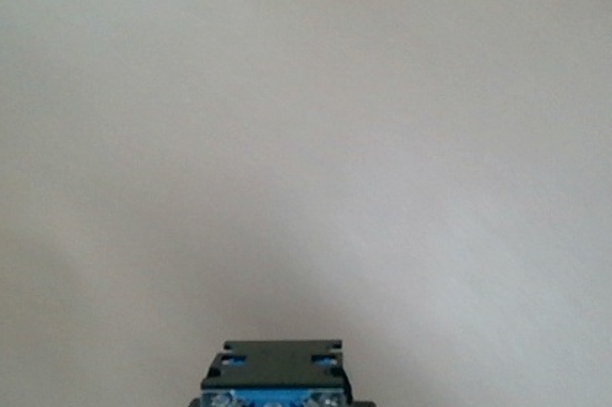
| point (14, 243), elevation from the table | 0.0 cm. |
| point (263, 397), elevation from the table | 24.7 cm. |
